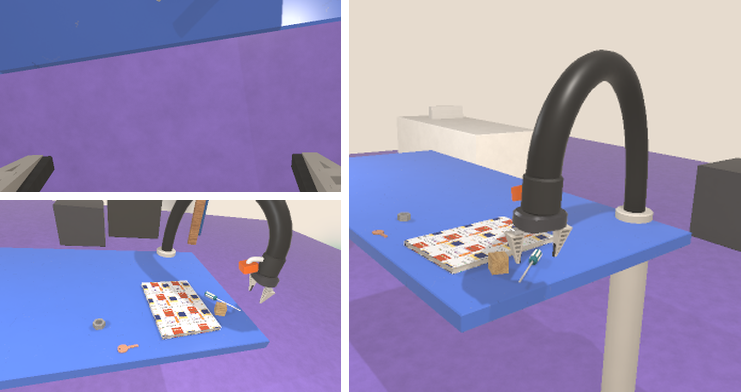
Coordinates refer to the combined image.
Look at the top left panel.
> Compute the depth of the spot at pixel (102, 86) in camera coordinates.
Around 86.2cm.
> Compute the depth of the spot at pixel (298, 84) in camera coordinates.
Around 80.0cm.
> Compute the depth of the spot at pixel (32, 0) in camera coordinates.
Around 14.1cm.
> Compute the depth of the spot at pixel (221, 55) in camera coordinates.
Around 79.8cm.
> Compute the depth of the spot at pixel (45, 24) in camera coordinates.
Around 14.4cm.
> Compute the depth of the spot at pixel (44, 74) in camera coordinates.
Around 86.9cm.
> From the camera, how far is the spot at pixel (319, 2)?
The depth is 12.7cm.
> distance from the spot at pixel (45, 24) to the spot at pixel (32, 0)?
Approximately 1.0cm.
